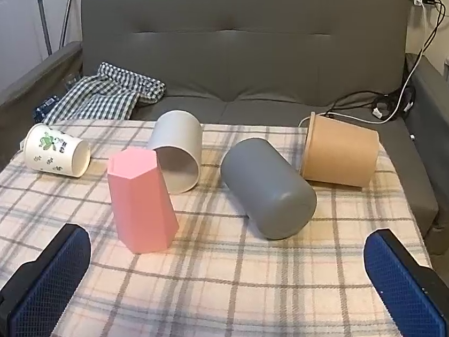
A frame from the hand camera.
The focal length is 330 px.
Q1. Along whichever side is longest, how long is the grey cup at (277, 199)?
a) 18.4 centimetres
b) 29.0 centimetres
c) 11.6 centimetres
d) 7.4 centimetres
A1. c)

Q2. How wide is the grey cup at (277, 199) from the gripper's point of view?
a) 6.6 centimetres
b) 3.7 centimetres
A2. a)

Q3. Could you tell me how far apart the tan cup at (340, 153) and the pink cup at (147, 223) really are?
a) 12.2 centimetres
b) 3.6 centimetres
c) 6.6 centimetres
d) 22.5 centimetres
A3. d)

Q4. Which has more distance from the camera: the white cup at (52, 151) or the pink cup at (147, 223)?
a) the pink cup
b) the white cup
A4. b)

